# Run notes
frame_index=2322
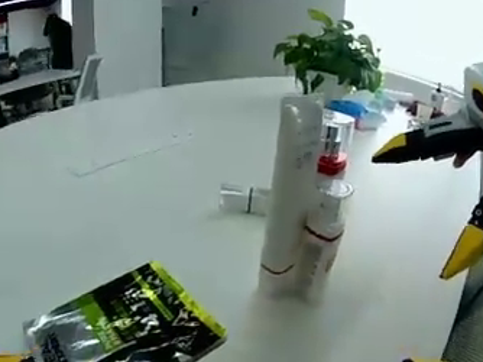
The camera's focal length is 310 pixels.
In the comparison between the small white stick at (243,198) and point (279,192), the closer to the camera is point (279,192).
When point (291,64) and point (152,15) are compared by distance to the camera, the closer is point (291,64).
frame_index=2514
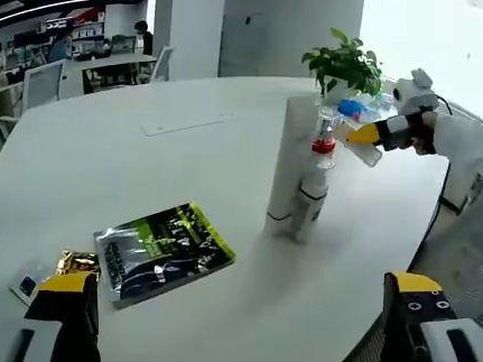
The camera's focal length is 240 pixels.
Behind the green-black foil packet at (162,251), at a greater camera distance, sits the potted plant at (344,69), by 0.621 m.
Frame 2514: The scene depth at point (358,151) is 0.321 m.
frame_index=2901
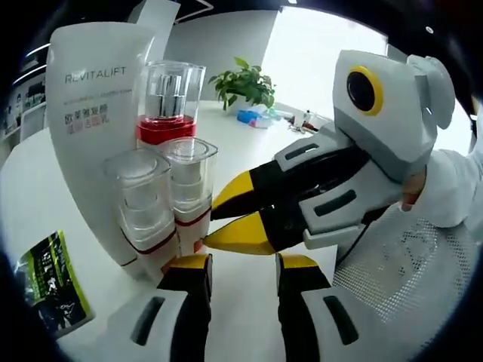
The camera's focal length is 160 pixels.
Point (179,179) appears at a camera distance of 0.076 m.
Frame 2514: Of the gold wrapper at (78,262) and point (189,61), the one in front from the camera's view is the gold wrapper at (78,262).
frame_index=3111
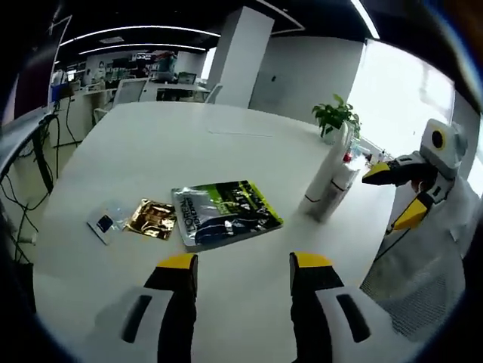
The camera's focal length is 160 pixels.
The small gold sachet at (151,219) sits 0.192 m from the camera.
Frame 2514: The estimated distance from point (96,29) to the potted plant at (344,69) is 5.550 m.
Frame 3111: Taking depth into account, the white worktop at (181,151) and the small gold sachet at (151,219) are 0.218 m apart.
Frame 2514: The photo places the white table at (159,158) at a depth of 0.460 m.
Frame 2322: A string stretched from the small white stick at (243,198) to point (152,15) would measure 3.004 m.
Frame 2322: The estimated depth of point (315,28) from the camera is 2.475 m.
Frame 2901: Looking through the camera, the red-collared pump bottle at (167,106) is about 0.078 m away.
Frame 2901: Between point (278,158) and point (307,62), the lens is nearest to point (278,158).
